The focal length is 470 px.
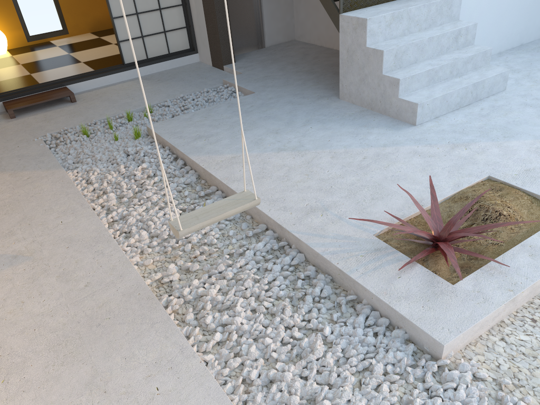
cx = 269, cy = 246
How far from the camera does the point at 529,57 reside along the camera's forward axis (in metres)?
4.90

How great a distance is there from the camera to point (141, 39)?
5.77 metres

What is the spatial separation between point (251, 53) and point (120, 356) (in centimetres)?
497

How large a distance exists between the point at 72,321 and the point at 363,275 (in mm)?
1477

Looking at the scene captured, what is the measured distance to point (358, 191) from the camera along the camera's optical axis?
9.83 feet

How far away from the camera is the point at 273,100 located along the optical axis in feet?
14.9

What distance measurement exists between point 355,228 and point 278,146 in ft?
4.18

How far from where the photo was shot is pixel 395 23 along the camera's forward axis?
391cm

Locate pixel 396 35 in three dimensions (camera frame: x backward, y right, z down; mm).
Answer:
(-3977, 1083, -1806)

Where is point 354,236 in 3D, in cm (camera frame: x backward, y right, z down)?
(-260, 47, -6)

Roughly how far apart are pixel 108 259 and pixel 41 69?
4.57m

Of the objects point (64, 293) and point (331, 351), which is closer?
point (331, 351)

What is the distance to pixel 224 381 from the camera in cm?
200

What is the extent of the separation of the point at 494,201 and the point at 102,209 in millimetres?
2560

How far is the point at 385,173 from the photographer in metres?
3.15

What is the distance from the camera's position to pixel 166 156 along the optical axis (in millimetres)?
3853

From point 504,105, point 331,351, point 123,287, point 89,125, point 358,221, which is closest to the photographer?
point 331,351

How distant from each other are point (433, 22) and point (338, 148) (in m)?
1.69

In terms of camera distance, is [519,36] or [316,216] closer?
[316,216]

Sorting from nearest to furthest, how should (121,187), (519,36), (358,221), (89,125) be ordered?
(358,221), (121,187), (89,125), (519,36)

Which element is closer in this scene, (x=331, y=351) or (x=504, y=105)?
(x=331, y=351)

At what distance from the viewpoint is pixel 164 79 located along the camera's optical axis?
18.5ft

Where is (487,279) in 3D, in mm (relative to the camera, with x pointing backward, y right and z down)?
(-2226, 1038, 156)
